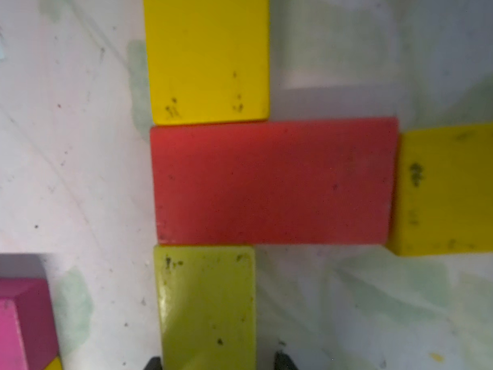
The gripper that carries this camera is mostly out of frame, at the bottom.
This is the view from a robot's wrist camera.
> My fingers vs the crosswise red block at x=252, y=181: how far apart, left to right? (Unit: cm)
right: 1.0 cm
> Say whether I should move up or down, in my camera's view, to point at the crosswise red block.
up
